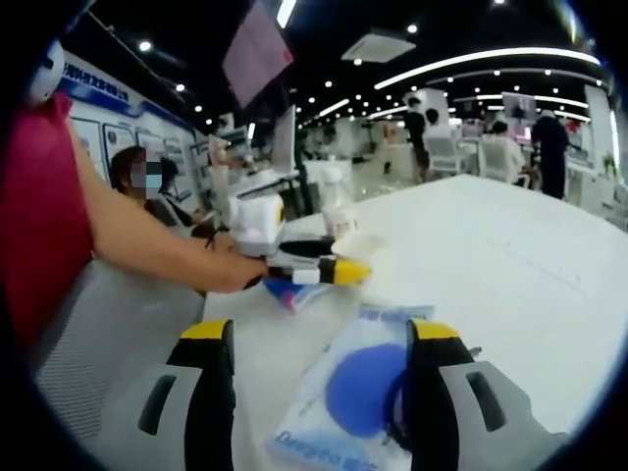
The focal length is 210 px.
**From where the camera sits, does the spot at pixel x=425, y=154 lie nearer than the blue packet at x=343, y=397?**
nope

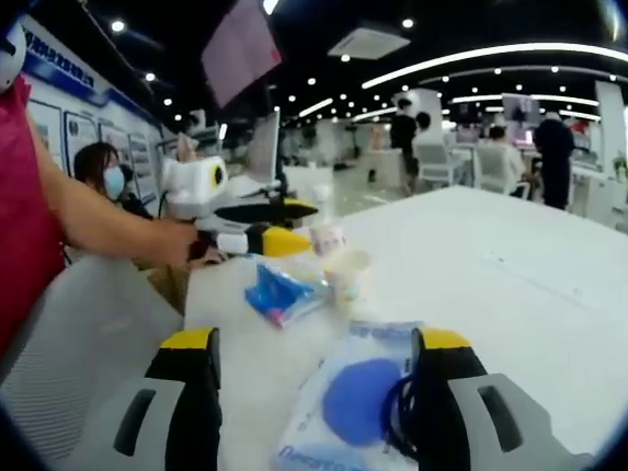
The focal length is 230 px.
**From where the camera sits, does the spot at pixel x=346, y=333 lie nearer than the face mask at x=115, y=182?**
yep

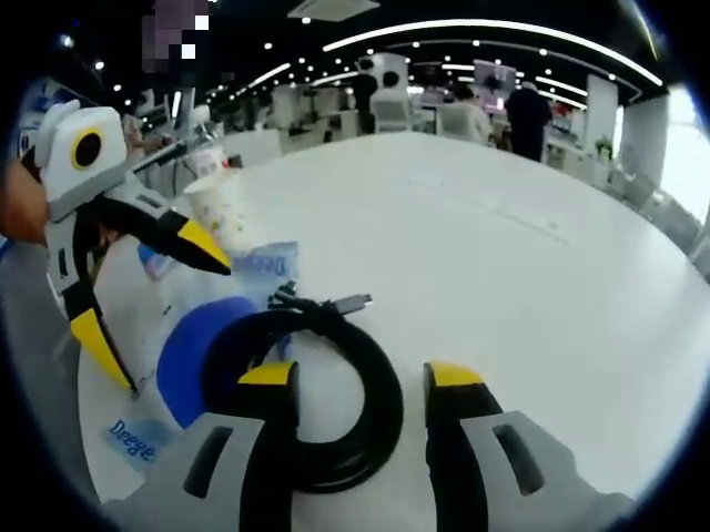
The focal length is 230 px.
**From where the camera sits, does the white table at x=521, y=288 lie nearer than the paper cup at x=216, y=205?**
yep

